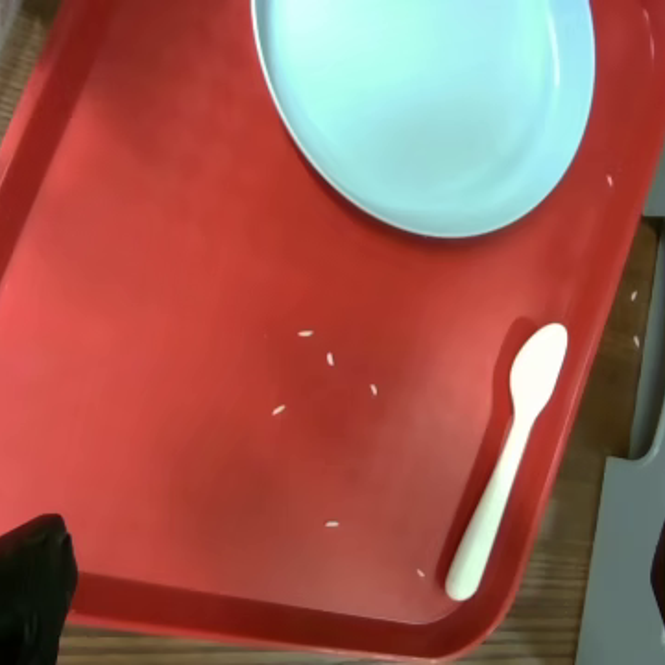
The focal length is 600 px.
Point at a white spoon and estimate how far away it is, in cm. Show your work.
Pixel: (538, 362)
Edges: (453, 596), (552, 324)
Size in the image = sqrt((552 - 453)**2 + (596 - 324)**2) = 289 px
True size ~ 15.7 cm
Distance from the camera = focal length * true size / size in the image = 600 * 15.7 / 289 = 32.6 cm
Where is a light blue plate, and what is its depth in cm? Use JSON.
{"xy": [431, 91], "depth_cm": 29.5}
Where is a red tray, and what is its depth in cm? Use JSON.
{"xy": [165, 248], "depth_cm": 24.8}
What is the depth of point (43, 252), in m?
0.23
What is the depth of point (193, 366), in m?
0.26
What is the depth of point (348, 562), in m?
0.30
